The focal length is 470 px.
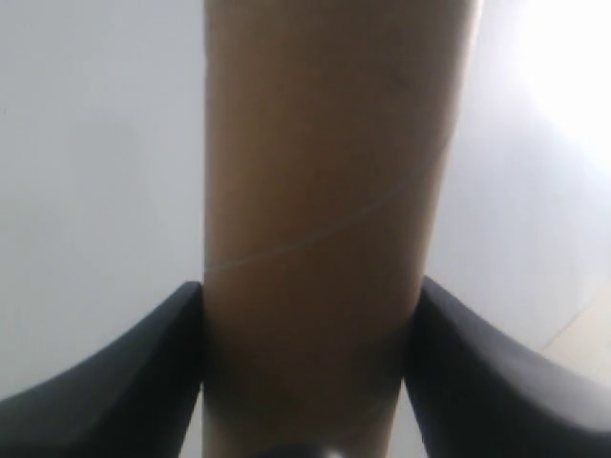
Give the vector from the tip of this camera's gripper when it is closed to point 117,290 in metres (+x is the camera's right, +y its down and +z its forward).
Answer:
(-0.153, 0.036, 0.266)

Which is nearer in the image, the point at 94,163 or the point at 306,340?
the point at 306,340

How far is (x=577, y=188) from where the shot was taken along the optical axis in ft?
3.74

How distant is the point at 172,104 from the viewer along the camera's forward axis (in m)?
0.40

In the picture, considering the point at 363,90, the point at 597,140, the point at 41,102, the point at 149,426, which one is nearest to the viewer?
the point at 149,426

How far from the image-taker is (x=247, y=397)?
64mm

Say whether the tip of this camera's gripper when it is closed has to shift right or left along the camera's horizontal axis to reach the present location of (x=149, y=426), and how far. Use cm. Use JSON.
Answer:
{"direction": "left", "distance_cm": 1.9}

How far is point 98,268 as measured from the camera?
0.37 m

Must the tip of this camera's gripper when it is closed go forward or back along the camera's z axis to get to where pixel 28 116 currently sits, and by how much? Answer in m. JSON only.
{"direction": "forward", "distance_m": 0.212}

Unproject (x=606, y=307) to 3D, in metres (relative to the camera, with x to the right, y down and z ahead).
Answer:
(0.903, 0.298, 1.415)

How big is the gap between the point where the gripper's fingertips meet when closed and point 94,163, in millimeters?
302

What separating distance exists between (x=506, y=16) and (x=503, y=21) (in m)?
0.01

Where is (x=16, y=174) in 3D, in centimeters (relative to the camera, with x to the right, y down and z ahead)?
(-19.9, -2.3, 32.9)

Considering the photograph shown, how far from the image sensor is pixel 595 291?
1.39 m

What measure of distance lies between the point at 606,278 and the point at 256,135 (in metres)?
1.66

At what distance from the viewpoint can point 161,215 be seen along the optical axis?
40.6 cm

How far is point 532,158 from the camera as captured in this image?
3.098 ft

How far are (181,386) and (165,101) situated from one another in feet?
1.10

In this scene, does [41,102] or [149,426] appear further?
[41,102]

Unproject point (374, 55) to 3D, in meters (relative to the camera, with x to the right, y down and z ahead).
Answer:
(0.012, -0.025, 0.078)

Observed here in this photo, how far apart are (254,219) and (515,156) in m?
0.90

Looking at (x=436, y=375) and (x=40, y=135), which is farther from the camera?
(x=40, y=135)

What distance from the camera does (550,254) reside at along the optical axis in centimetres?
110.7

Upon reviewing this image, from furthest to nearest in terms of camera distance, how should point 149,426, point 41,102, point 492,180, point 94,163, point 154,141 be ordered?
point 492,180 > point 154,141 > point 94,163 > point 41,102 > point 149,426

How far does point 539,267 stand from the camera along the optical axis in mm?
1072

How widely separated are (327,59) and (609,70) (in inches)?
46.65
